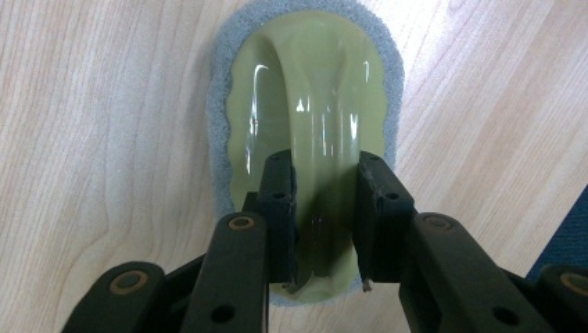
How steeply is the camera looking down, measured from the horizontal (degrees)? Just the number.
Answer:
75
